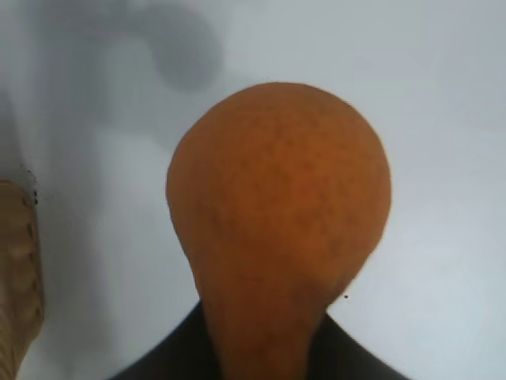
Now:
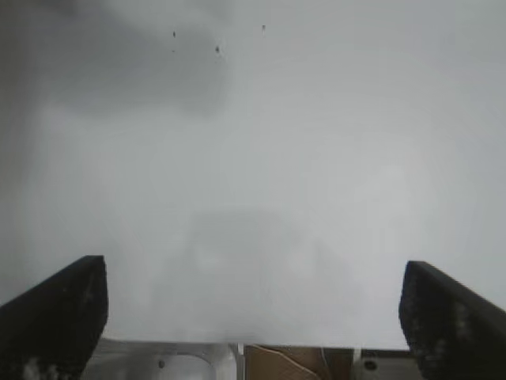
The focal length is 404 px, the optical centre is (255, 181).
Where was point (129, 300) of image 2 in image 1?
out of view
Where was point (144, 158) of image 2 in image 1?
out of view
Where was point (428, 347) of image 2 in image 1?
on the gripper
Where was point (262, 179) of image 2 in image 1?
out of view
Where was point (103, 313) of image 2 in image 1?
on the gripper
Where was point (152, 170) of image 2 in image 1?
out of view
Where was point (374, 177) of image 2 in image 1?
out of view
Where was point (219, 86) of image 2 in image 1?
out of view
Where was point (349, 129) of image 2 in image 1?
out of view
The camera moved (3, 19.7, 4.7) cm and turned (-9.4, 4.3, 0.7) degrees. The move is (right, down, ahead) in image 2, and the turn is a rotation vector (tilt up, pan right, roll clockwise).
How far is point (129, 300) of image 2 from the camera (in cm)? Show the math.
In image 1: out of view, so can't triangulate
Depth ≈ 33.3 cm
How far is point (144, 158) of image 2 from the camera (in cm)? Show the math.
In image 1: out of view, so can't triangulate
Depth ≈ 31.2 cm
